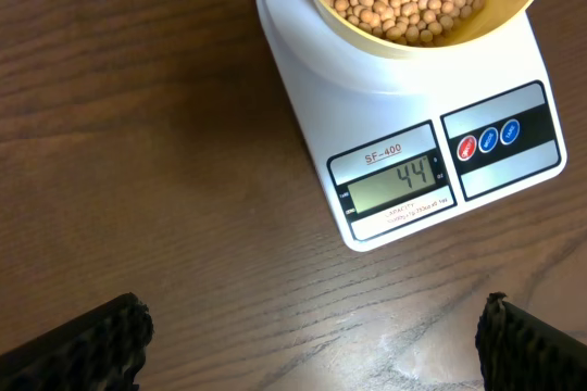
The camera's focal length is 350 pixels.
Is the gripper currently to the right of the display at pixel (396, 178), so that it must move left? nope
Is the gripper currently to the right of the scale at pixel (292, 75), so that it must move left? yep
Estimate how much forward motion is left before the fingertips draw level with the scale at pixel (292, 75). 143mm
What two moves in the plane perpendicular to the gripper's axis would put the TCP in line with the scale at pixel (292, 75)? left by 14mm and up by 45mm
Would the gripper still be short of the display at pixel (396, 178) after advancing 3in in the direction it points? yep
